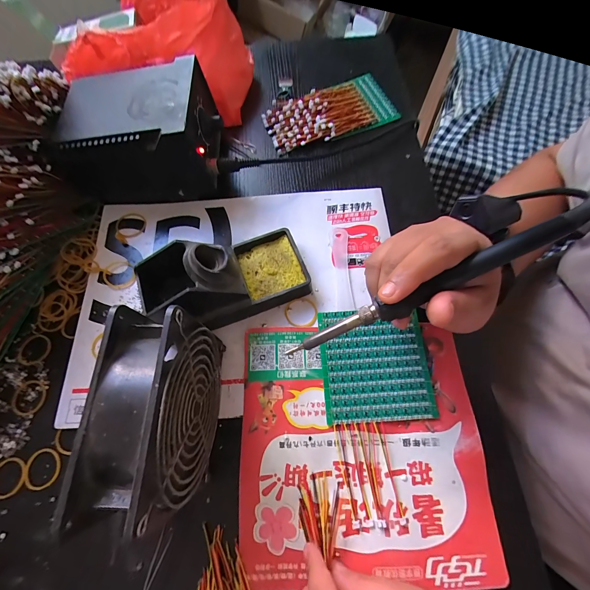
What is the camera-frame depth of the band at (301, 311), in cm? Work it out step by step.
Opposite edges: (284, 311), (317, 311)
Physical size across the view ~ 3.4 cm
Size in pixels = 317 - 284 = 33 px
Focal length ~ 300 px
Depth = focal length * physical size / size in pixels = 300 * 3.4 / 33 = 30.9 cm
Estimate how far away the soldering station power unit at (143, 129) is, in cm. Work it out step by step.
Opposite edges: (44, 147), (219, 147)
Physical size across the view ~ 19.7 cm
Size in pixels = 219 - 44 = 175 px
Depth = focal length * physical size / size in pixels = 300 * 19.7 / 175 = 33.8 cm
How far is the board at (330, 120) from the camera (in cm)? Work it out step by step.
Opposite edges: (266, 132), (387, 96)
Physical size across the view ~ 16.3 cm
Size in pixels = sqrt((387 - 266)**2 + (132 - 96)**2) = 126 px
Depth = focal length * physical size / size in pixels = 300 * 16.3 / 126 = 38.8 cm
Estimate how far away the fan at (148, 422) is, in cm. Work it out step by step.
Opposite edges: (186, 313), (125, 540)
Physical size across the view ~ 16.7 cm
Size in pixels = sqrt((186 - 125)**2 + (540 - 313)**2) = 235 px
Depth = focal length * physical size / size in pixels = 300 * 16.7 / 235 = 21.3 cm
